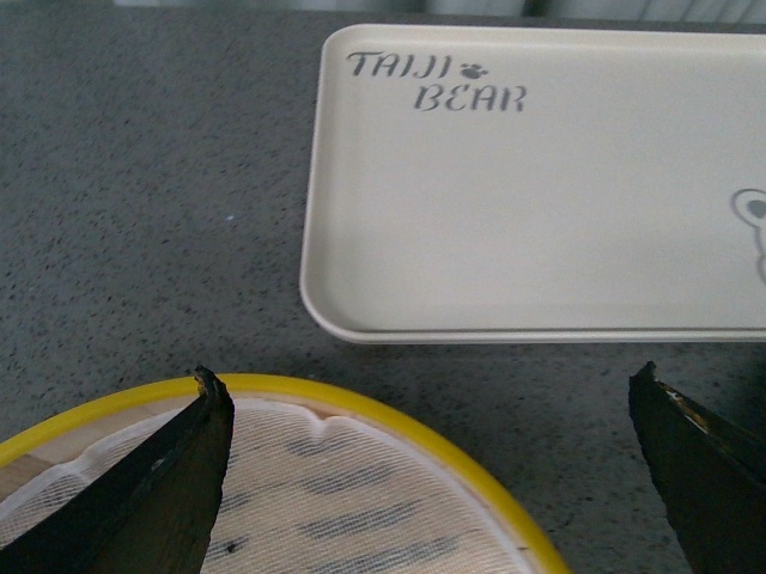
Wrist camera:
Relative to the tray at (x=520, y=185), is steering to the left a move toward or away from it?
Away from.
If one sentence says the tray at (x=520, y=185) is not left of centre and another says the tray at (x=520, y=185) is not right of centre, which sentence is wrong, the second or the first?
The second.
